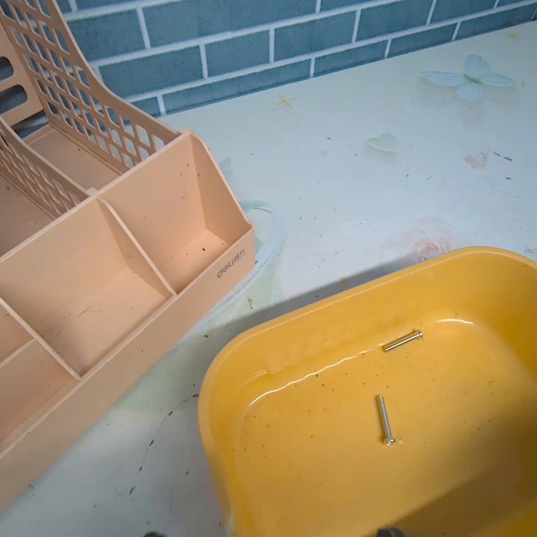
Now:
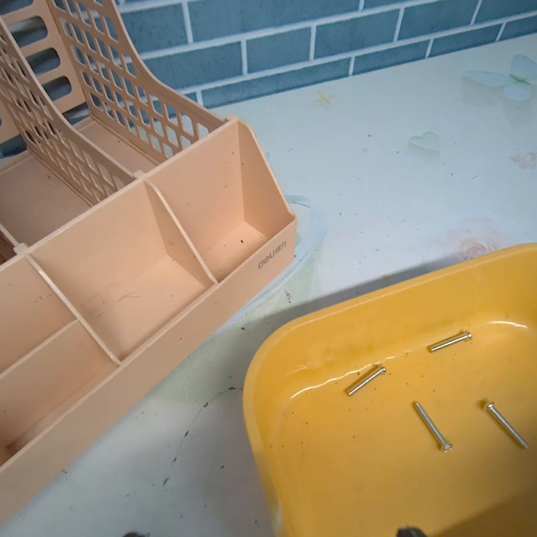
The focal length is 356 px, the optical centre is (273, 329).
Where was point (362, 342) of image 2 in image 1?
[319, 345]
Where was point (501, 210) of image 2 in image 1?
[454, 210]
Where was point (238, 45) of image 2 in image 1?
[197, 49]
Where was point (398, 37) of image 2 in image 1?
[356, 38]
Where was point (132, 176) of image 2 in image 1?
[85, 193]
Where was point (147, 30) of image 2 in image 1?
[103, 37]
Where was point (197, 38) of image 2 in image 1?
[154, 43]
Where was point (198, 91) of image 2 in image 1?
[159, 95]
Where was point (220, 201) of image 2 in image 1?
[179, 212]
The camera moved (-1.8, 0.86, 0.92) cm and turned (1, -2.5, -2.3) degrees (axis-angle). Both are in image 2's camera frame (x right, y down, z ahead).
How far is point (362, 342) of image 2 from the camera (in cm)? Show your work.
In image 1: (319, 345)
Lens distortion: small
Corrected for the turn = (319, 345) rotated by (-1, 2.5, 2.3) degrees = (334, 354)
Shift in x = 334 - 362 = -28 px
Pixels from centre = 334 - 273 = 61 px
Depth = (focal length · move right - pixels from centre · move ahead) / shift = (356 · (-1.8) - 61 · 0.92) / (-28) = (-640.8 - 56.12) / (-28) = -696.92 / (-28) = 24.9 cm
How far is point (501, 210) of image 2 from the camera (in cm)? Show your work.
In image 1: (454, 210)
Lens distortion: small, but non-square pixels can throw off triangulation
Depth ≈ 34.3 cm
